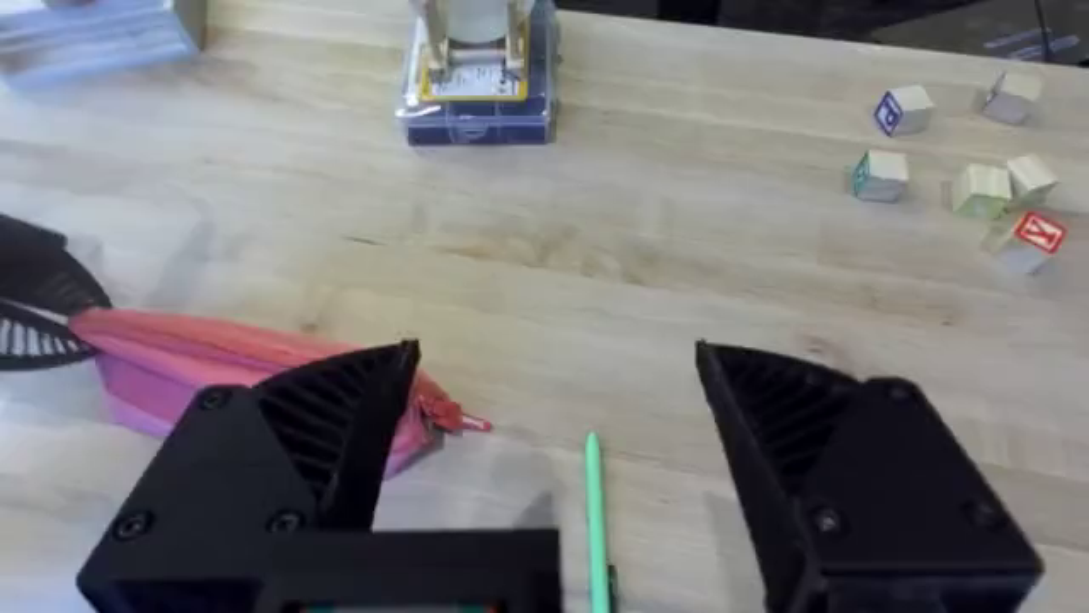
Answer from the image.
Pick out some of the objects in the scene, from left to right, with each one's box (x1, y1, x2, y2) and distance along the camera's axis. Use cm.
pink zipper pouch: [68, 308, 490, 477]; 37.7 cm
dark blue box: [396, 0, 558, 146]; 53.3 cm
green pen: [585, 433, 616, 613]; 37.6 cm
wooden letter block: [852, 150, 909, 203]; 49.4 cm
wooden letter block: [875, 85, 934, 136]; 52.9 cm
wooden letter block: [951, 163, 1012, 220]; 48.7 cm
wooden letter block: [982, 73, 1043, 124]; 54.1 cm
wooden letter block: [984, 211, 1067, 274]; 46.5 cm
wooden letter block: [1007, 155, 1058, 206]; 48.9 cm

